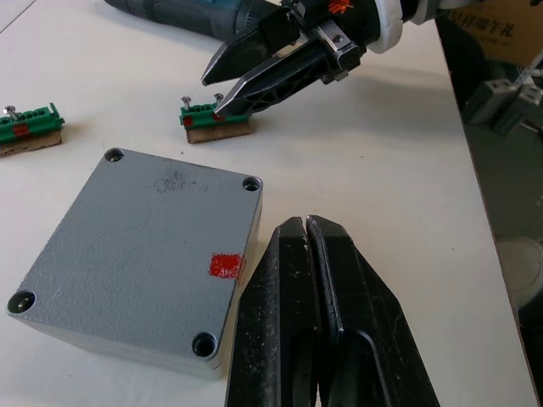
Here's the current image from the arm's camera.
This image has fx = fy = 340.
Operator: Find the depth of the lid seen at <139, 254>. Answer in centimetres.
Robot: 11.7 centimetres
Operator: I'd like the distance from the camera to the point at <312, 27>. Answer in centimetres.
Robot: 19.1 centimetres
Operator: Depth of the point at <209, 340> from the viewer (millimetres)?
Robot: 106 millimetres
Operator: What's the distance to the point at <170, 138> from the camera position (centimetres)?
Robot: 23.1 centimetres
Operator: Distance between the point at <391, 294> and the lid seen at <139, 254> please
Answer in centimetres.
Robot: 8.6 centimetres
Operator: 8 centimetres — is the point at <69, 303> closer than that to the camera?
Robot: no
